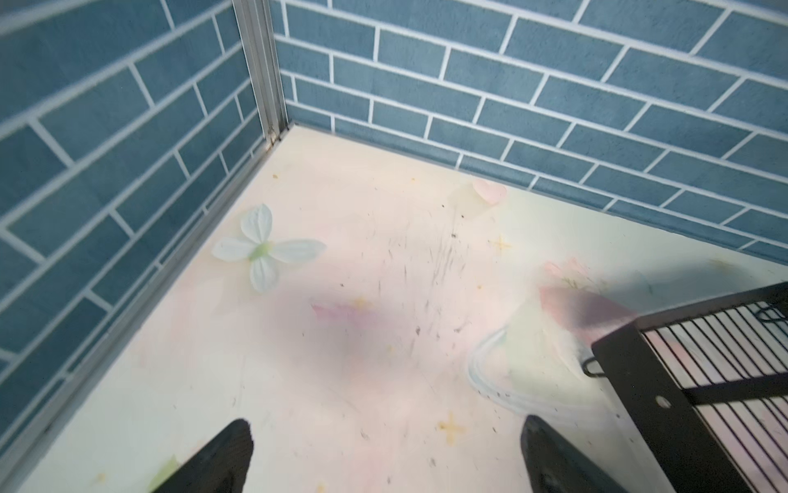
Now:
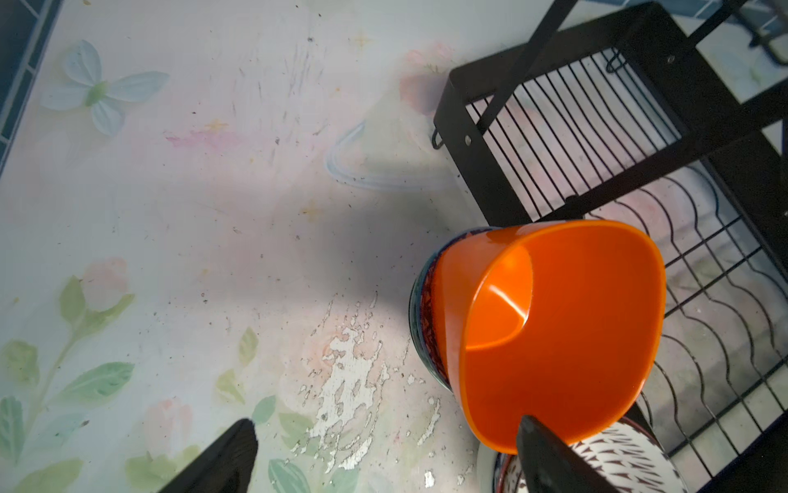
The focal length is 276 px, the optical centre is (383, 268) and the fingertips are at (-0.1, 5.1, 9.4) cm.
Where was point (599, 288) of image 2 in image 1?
out of view
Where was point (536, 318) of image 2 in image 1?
out of view
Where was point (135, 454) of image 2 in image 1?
out of view
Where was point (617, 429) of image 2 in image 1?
out of view
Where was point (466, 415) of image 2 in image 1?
out of view
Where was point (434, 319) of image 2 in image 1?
out of view
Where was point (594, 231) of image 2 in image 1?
out of view
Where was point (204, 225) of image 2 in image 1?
[330, 420]
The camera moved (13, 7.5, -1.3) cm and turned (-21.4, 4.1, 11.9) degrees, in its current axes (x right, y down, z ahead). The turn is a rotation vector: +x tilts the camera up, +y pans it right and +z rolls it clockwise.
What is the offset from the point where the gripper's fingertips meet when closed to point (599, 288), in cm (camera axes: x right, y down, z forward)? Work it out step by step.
Match in image 1: out of view, so can't triangulate
Depth: about 16.2 cm
Right of the camera: about 12.7 cm
Down from the camera: about 1.0 cm
Offset = (right, down, depth) - fingertips = (12.7, 1.0, 16.2) - (-0.1, 5.1, 9.4) = (12.8, -4.1, 6.8) cm
Would the fingertips close on that exact spot? no
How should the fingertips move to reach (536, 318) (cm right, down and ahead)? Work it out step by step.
Match in image 1: out of view, so can't triangulate
Depth: about 20.0 cm
Right of the camera: about 11.1 cm
Down from the camera: about 3.3 cm
Offset = (right, down, depth) - fingertips = (11.1, 3.3, 20.0) - (-0.1, 5.1, 9.4) = (11.2, -1.8, 10.6) cm
Would the fingertips close on that exact spot? no
